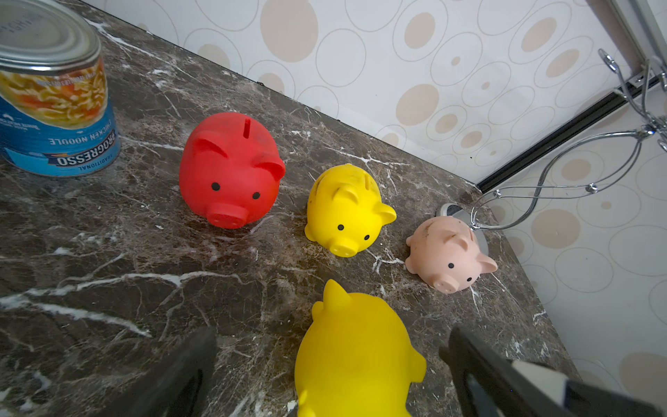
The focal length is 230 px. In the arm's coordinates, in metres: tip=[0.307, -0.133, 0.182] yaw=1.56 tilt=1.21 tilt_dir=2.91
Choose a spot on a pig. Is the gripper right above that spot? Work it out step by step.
Pig: at (348, 213)
Going straight down, the gripper lands at: (234, 379)
Gap right in the image ~ 0.072 m
Gap up in the image ~ 0.145 m
Image right, in the arm's axes = (cos(yaw), sin(yaw)) = (cos(1.56), sin(1.56)) = (0.011, 1.000)
Image up, in the arm's axes = (-sin(yaw), cos(yaw)) = (-1.000, 0.011)
Move = gap right * image right + gap up * image up = 0.072 * (0.011, 1.000) + 0.145 * (-1.000, 0.011) = (-0.144, 0.074) m
New position = tip + move = (0.307, -0.133) + (-0.144, 0.074) = (0.163, -0.059) m
Distance to move = sqrt((-0.144)**2 + 0.074**2) = 0.162 m
Lined up (within 0.02 m)? 0.162 >= 0.02, so no
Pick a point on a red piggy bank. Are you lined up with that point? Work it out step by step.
Red piggy bank: at (232, 165)
Going straight down, the gripper lands at: (234, 379)
Gap right in the image ~ -0.059 m
Gap up in the image ~ 0.141 m
Image right, in the arm's axes = (cos(yaw), sin(yaw)) = (cos(1.56), sin(1.56)) = (0.011, 1.000)
Image up, in the arm's axes = (-sin(yaw), cos(yaw)) = (-1.000, 0.011)
Move = gap right * image right + gap up * image up = -0.059 * (0.011, 1.000) + 0.141 * (-1.000, 0.011) = (-0.142, -0.057) m
New position = tip + move = (0.307, -0.133) + (-0.142, -0.057) = (0.165, -0.190) m
Distance to move = sqrt((-0.142)**2 + (-0.057)**2) = 0.153 m
Lined up (within 0.02 m)? 0.153 >= 0.02, so no
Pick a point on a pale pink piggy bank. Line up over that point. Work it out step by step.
Pale pink piggy bank: at (448, 261)
Going straight down, the gripper lands at: (234, 379)
Gap right in the image ~ 0.251 m
Gap up in the image ~ 0.136 m
Image right, in the arm's axes = (cos(yaw), sin(yaw)) = (cos(1.56), sin(1.56)) = (0.011, 1.000)
Image up, in the arm's axes = (-sin(yaw), cos(yaw)) = (-1.000, 0.011)
Move = gap right * image right + gap up * image up = 0.251 * (0.011, 1.000) + 0.136 * (-1.000, 0.011) = (-0.133, 0.252) m
New position = tip + move = (0.307, -0.133) + (-0.133, 0.252) = (0.174, 0.119) m
Distance to move = sqrt((-0.133)**2 + 0.252**2) = 0.285 m
Lined up already (within 0.02 m)? 0.285 >= 0.02, so no
